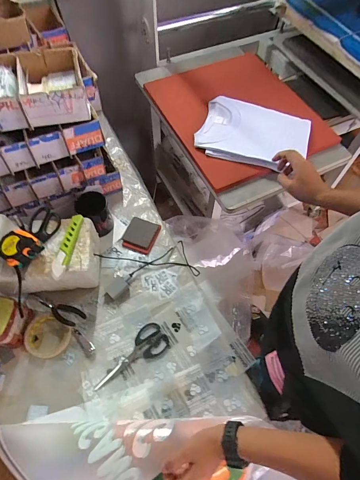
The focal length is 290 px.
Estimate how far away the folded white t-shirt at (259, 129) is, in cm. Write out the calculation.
Opposite edges: (201, 126), (307, 155)
Real size across the view: about 29.9 cm
Size in the image = sqrt((307 - 201)^2 + (155 - 126)^2) = 110 px
Distance from the camera = focal length * real size / size in the image = 290 * 29.9 / 110 = 78.8 cm
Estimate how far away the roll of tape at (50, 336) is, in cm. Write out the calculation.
Opposite edges: (27, 326), (65, 350)
Real size across the view: about 10.0 cm
Size in the image = sqrt((65 - 27)^2 + (350 - 326)^2) = 45 px
Distance from the camera = focal length * real size / size in the image = 290 * 10.0 / 45 = 64.4 cm
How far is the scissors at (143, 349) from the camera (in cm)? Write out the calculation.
Opposite edges: (94, 390), (165, 334)
Real size across the view: about 20.0 cm
Size in the image = sqrt((165 - 94)^2 + (390 - 334)^2) = 90 px
Distance from the camera = focal length * real size / size in the image = 290 * 20.0 / 90 = 64.4 cm
